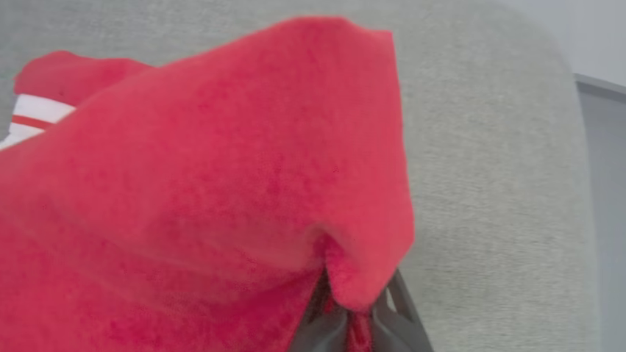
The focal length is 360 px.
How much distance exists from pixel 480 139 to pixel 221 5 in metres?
0.21

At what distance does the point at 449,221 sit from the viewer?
22.5 cm

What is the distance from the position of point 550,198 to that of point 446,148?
84mm

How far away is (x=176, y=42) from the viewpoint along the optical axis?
25.3 cm

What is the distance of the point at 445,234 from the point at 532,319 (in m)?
0.07

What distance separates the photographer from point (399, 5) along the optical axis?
298 mm

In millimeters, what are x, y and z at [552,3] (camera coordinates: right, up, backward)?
(369, 269, -543)

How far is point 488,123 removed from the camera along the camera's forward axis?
26.0 centimetres

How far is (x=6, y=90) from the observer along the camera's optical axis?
22.6 cm

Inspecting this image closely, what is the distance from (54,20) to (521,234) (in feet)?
1.09

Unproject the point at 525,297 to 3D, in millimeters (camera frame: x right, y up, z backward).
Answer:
(131, -76, -208)

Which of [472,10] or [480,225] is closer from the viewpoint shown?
[480,225]

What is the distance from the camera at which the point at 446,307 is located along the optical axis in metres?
0.20

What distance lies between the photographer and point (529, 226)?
23.2cm

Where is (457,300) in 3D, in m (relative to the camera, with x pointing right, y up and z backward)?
(0.086, -0.075, -0.206)

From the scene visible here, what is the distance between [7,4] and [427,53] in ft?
0.93

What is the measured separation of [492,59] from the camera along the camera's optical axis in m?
0.29

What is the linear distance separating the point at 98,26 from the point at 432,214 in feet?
0.81

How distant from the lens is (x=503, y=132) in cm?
25.9

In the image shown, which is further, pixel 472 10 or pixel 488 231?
pixel 472 10
